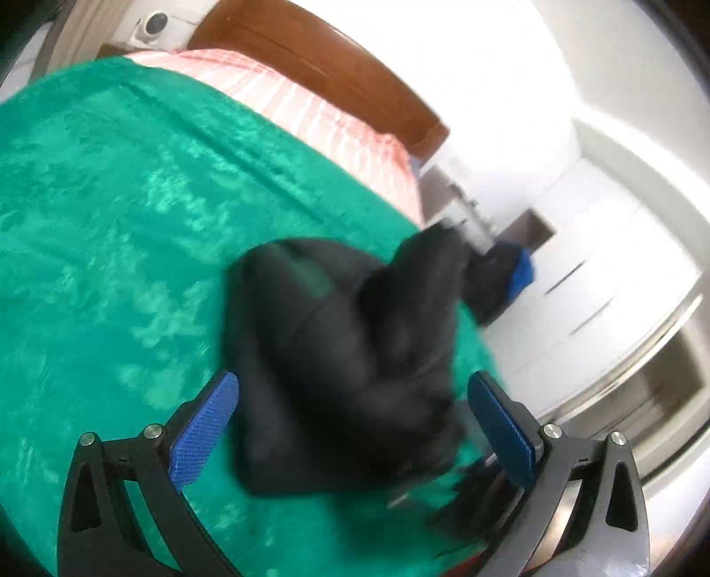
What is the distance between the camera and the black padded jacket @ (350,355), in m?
About 0.247m from the camera.
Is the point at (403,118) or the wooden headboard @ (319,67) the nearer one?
Closer: the wooden headboard @ (319,67)
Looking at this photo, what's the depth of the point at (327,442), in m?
About 0.254m from the camera.
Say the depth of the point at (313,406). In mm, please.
Roughly 249mm.
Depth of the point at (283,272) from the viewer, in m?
Maybe 0.298m.
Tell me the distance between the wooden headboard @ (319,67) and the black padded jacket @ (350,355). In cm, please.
174.2cm
